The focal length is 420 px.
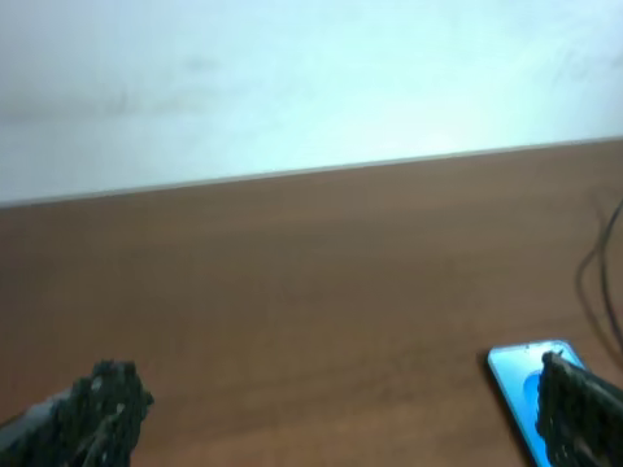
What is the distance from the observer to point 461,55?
0.596m

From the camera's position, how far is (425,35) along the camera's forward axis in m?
0.575

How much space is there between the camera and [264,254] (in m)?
0.496

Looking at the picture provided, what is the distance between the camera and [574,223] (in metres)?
0.507

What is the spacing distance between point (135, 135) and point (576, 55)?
66.7 cm

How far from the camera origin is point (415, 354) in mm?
363

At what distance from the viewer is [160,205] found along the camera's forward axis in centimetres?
60.4

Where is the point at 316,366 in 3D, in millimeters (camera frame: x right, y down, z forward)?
(4, 114, 363)

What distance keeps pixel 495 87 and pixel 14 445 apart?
70.3 cm

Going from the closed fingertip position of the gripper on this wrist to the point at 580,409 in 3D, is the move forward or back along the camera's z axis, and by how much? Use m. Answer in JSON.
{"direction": "back", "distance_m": 0.020}

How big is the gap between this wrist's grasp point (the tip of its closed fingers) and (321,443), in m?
0.243

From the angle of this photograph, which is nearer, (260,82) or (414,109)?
(260,82)

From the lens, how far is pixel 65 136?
23.44 inches

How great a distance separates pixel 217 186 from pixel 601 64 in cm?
62.9

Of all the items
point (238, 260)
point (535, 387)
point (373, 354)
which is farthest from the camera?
point (238, 260)

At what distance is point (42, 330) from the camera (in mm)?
421

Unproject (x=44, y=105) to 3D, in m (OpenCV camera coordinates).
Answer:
(-0.345, -0.166, 0.570)

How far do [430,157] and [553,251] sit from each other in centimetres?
27.1

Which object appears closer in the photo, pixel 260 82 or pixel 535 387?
pixel 535 387

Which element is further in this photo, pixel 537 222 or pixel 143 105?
pixel 143 105

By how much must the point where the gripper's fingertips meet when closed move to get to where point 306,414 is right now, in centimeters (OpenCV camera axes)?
(-0.9, 10.6, 23.1)

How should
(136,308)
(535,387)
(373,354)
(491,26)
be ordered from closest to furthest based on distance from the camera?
(535,387) < (373,354) < (136,308) < (491,26)

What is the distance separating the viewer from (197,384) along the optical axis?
35.7 cm

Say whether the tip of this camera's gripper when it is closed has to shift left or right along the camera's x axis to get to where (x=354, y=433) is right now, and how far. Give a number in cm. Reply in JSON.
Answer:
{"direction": "right", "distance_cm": 2.6}

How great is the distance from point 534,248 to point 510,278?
0.222 ft

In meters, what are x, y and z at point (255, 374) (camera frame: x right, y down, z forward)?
(-0.047, 0.119, 0.360)

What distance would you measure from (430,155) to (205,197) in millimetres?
360
